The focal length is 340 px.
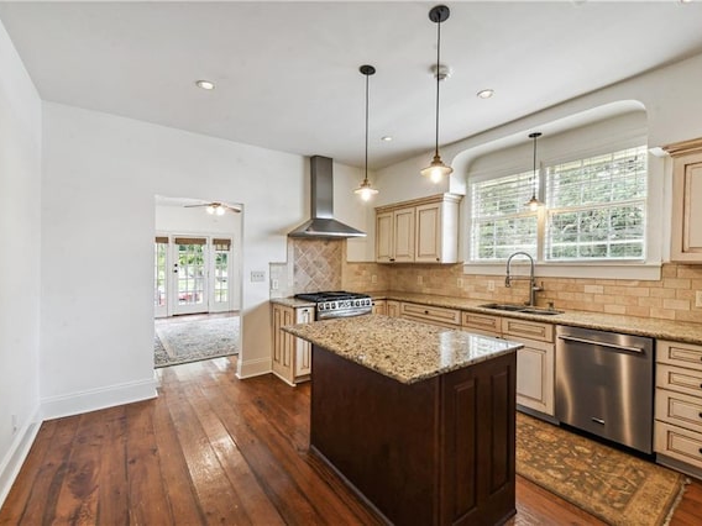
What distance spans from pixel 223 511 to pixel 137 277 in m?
2.46

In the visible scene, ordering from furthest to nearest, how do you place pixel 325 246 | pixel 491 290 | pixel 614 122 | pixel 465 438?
1. pixel 325 246
2. pixel 491 290
3. pixel 614 122
4. pixel 465 438

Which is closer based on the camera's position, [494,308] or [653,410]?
[653,410]

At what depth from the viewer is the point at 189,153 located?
148 inches

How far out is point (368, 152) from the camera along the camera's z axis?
4332 millimetres

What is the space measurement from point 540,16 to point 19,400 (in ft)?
13.9

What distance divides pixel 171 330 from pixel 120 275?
11.8 ft

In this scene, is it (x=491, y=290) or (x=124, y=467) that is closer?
(x=124, y=467)

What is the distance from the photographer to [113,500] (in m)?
2.03

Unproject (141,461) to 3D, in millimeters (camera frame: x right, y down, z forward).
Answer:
(-1448, 1379, 2409)

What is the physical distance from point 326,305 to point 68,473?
93.9 inches

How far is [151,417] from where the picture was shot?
306cm

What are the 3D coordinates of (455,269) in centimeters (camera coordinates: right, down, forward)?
(137, 9, 430)

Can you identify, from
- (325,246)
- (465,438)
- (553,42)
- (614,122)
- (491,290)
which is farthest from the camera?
(325,246)

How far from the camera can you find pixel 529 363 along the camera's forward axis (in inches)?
113

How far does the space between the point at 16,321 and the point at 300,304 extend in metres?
2.21

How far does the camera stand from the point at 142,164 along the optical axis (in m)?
3.51

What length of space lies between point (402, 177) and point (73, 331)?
158 inches

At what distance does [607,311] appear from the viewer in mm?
2889

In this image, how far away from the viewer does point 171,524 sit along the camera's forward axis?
6.03ft

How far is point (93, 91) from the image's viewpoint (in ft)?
9.46

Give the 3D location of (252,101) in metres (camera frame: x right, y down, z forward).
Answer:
(-0.86, -1.42, 3.00)
